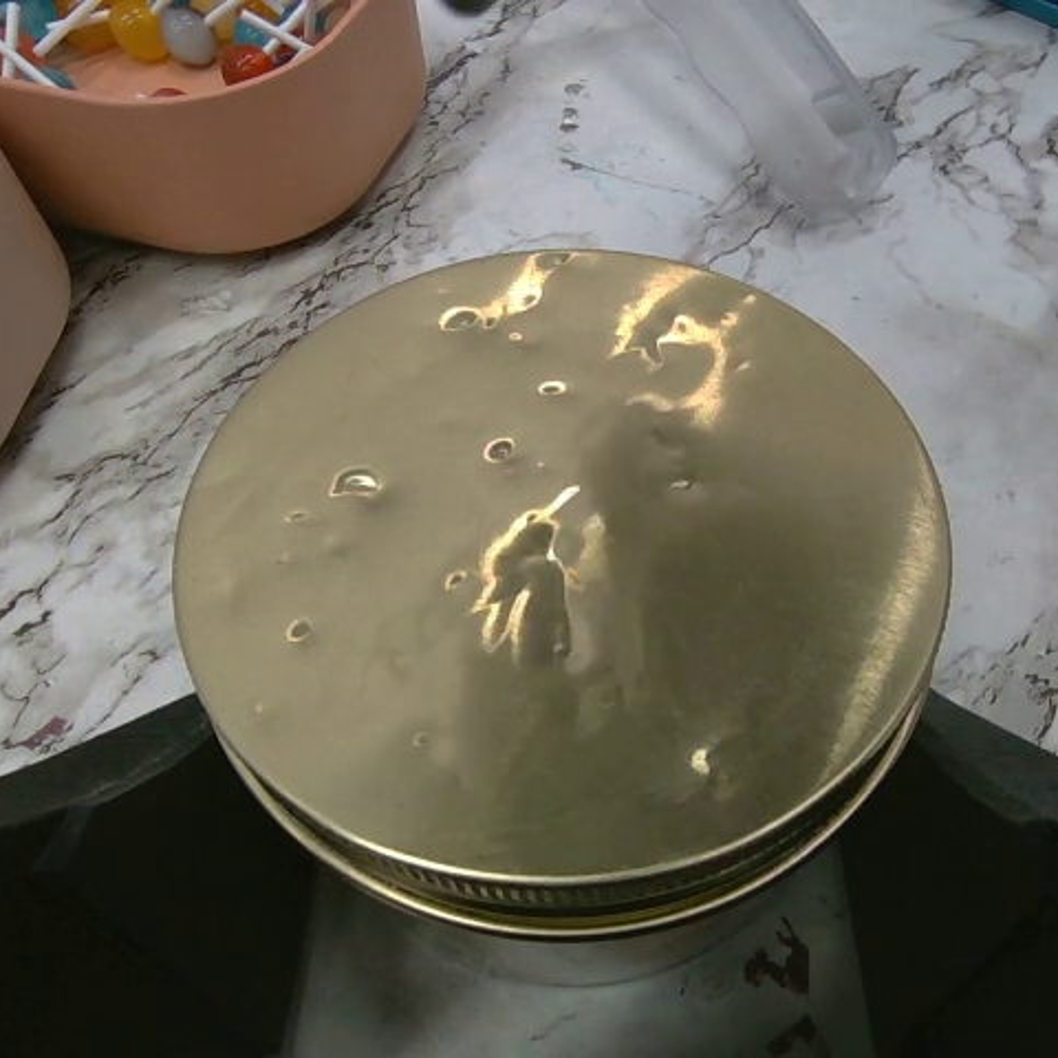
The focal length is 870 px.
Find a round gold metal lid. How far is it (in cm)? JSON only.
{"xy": [563, 552], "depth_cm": 8.8}
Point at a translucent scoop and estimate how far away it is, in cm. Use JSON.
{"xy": [823, 142], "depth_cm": 20.8}
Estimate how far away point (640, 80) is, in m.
0.241
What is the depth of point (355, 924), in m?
0.132
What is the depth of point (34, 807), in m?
0.074
